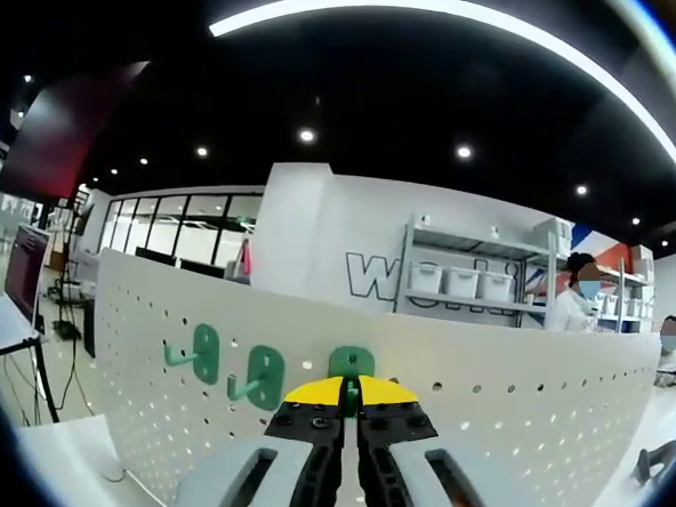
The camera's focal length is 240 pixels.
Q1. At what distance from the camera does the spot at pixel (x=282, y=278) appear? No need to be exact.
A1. about 2.5 meters

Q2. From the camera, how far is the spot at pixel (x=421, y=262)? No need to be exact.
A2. about 2.5 meters

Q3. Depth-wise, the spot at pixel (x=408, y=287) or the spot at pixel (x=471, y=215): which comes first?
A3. the spot at pixel (x=408, y=287)

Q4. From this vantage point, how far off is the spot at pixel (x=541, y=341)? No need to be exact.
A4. about 0.1 meters

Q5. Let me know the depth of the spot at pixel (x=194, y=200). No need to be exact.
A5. about 3.8 meters

